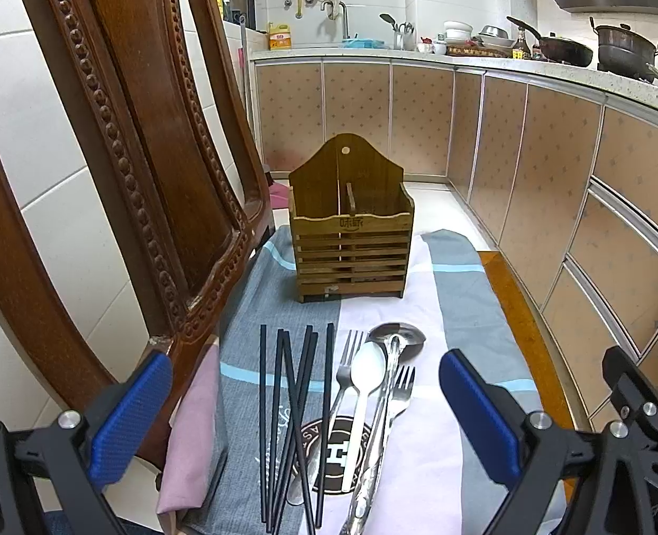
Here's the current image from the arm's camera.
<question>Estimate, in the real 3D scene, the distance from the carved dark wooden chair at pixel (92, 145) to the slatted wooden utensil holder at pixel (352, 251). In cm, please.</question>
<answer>28.3</answer>
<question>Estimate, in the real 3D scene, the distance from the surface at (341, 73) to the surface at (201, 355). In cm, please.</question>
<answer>177.6</answer>
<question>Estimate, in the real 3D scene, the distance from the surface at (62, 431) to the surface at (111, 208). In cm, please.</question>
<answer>20.5</answer>
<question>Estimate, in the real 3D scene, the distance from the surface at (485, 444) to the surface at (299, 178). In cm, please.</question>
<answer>38.5</answer>
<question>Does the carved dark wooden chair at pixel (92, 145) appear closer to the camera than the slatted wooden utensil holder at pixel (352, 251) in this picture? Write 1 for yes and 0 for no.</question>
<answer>1</answer>
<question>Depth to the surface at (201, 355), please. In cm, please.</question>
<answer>28.2</answer>
